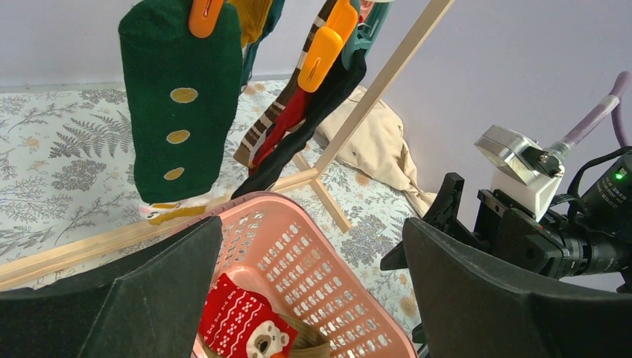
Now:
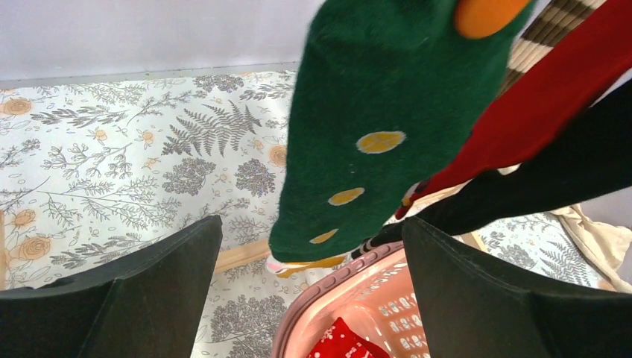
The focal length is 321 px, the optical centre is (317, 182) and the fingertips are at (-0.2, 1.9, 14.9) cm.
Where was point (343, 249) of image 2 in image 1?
[197, 191]
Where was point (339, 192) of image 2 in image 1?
[172, 132]
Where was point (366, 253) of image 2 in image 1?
[225, 203]
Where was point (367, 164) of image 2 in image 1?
[181, 110]
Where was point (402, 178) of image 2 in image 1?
[212, 124]
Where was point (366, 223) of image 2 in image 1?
[203, 164]
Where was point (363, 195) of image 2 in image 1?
[190, 137]
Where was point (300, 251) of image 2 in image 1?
[160, 189]
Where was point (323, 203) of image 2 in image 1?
[163, 140]
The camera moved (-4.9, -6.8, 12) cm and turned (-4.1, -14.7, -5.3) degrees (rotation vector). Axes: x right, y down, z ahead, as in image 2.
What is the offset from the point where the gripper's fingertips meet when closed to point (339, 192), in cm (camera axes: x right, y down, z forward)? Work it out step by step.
Match in image 1: (172, 132)
Lens distortion: small
Corrected for the turn = (172, 132) rotated by (4.1, 14.7, 5.3) degrees = (267, 104)
Disparity in y = 104 - 192 = -88 px
Pixels from centre = 104 - 182 = -78 px
Depth = (focal length * move down - pixels from centre * move ahead) / disparity = (321 * (-6.8) - (-78) * 12) / (-88) = (-2182.8 - (-936)) / (-88) = -1246.8 / (-88) = 14.2 cm
Right of the camera = (x - centre x) * depth / focal length = (339 - 317) * 14.2 / 321 = 1.0 cm
Down from the camera = (y - centre y) * depth / focal length = (192 - 182) * 14.2 / 321 = 0.4 cm
Offset = (right, down, depth) - fingertips = (1.0, 0.4, 14.2) - (-0.2, 1.9, 14.9) = (1.2, -1.5, -0.7) cm
Is that point where the fingertips would close? maybe
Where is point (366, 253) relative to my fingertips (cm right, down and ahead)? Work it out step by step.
Match in image 1: (225, 203)
Lens distortion: small
Corrected for the turn = (225, 203) rotated by (4.1, 14.7, 5.3) degrees = (309, 175)
Disparity in y = 175 - 253 = -78 px
Pixels from centre = 175 - 182 = -7 px
Depth = (focal length * move down - pixels from centre * move ahead) / disparity = (321 * (-6.8) - (-7) * 12) / (-78) = (-2182.8 - (-84)) / (-78) = -2098.8 / (-78) = 26.9 cm
Right of the camera = (x - centre x) * depth / focal length = (366 - 317) * 26.9 / 321 = 4.1 cm
Down from the camera = (y - centre y) * depth / focal length = (253 - 182) * 26.9 / 321 = 5.9 cm
Offset = (right, down, depth) - fingertips = (4.1, 5.9, 26.9) - (-0.2, 1.9, 14.9) = (4.3, 4.0, 12.0) cm
Is that point where the fingertips would close? no
